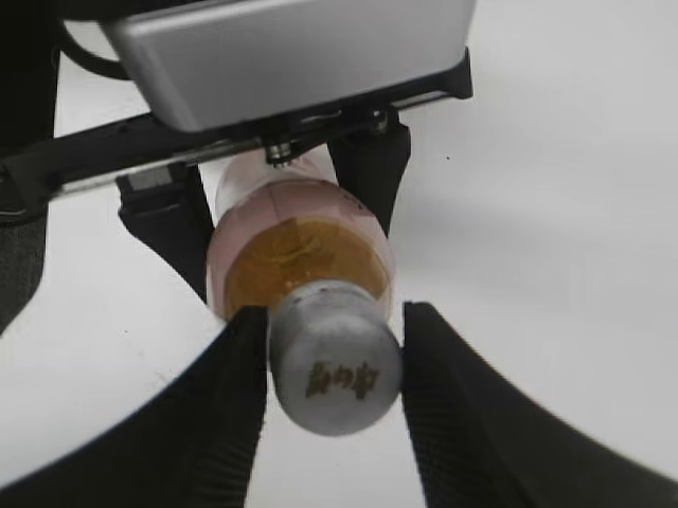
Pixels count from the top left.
Subtracting the depth of the surface at 28,159 from that of the surface at 571,37 gives 16.7 cm.
Measured from the camera, the farther of the surface at 45,234 and the cap @ 336,360 is the surface at 45,234.
The surface at 475,344 appears at a camera distance of 36.2 cm.
Of the surface at 91,266 and the surface at 237,398, the shallower in depth is the surface at 237,398.
Straight-line distance, the surface at 475,344 to the cap @ 336,360: 27.5 cm.
